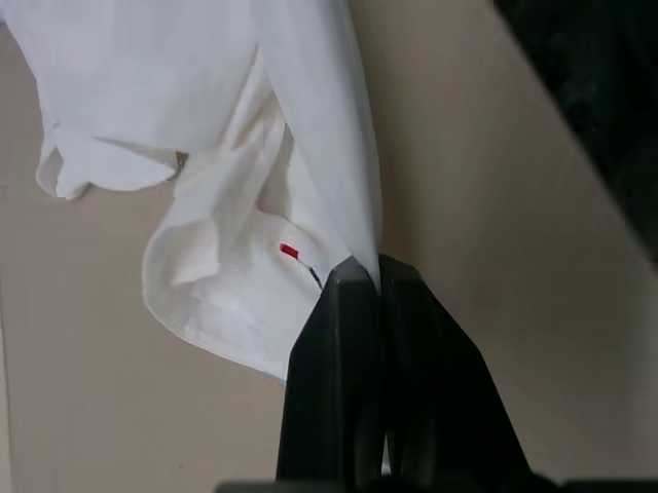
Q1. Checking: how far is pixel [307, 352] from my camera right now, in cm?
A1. 6.6 centimetres.

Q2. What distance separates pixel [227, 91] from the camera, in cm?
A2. 15.1 centimetres.

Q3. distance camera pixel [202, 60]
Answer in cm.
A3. 15.2 centimetres.

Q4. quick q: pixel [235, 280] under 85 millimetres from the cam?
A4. No.

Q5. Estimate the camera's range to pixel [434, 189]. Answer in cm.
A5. 13.8 centimetres.

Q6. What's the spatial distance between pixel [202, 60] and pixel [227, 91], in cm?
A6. 1.6 centimetres.

